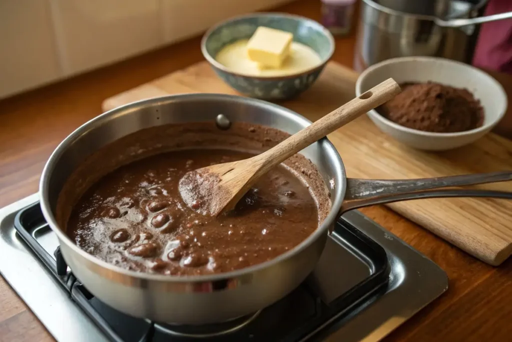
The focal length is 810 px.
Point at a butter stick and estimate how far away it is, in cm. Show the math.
Location: (269, 46)
Edges: (247, 54), (293, 38)
Span in the image = sqrt((293 - 247)^2 + (54 - 38)^2) = 49 px
True span ≈ 4.8 cm
Depth = focal length * true span / span in the image = 810 * 4.8 / 49 = 79.3 cm
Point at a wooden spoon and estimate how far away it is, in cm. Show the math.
Location: (246, 172)
Edges: (186, 203), (398, 86)
Span in the image = sqrt((398 - 186)^2 + (203 - 86)^2) = 242 px
True span ≈ 18.8 cm
Depth = focal length * true span / span in the image = 810 * 18.8 / 242 = 62.9 cm
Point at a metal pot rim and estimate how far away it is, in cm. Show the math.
Location: (185, 278)
Edges: (39, 191), (344, 193)
Span in the image = sqrt((344 - 39)^2 + (193 - 191)^2) = 305 px
True span ≈ 21.0 cm
Depth = focal length * true span / span in the image = 810 * 21.0 / 305 = 55.8 cm
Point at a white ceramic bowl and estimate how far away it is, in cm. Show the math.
Location: (442, 76)
Edges: (356, 83), (505, 109)
Span in the image = sqrt((505 - 356)^2 + (109 - 83)^2) = 151 px
True span ≈ 14.7 cm
Depth = focal length * true span / span in the image = 810 * 14.7 / 151 = 78.9 cm
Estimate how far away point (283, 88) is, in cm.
79.6
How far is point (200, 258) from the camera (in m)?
0.58
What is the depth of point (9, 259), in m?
0.62
